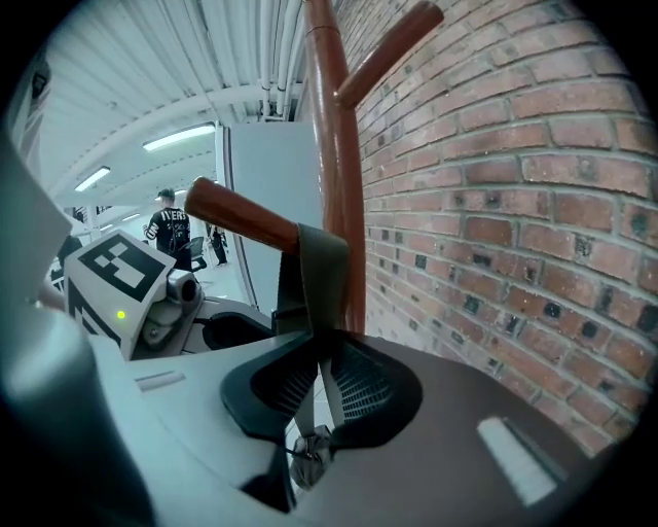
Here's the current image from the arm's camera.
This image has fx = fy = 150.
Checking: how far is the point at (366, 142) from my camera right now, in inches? Somewhere near 21.1 in.
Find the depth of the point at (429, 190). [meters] 0.346 m or so.
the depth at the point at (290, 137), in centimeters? Maybe 54.4 cm.
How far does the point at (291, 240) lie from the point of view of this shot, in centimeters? Around 9.6 cm.
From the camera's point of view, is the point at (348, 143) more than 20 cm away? No.
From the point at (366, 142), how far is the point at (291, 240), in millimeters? They're about 665 mm apart.
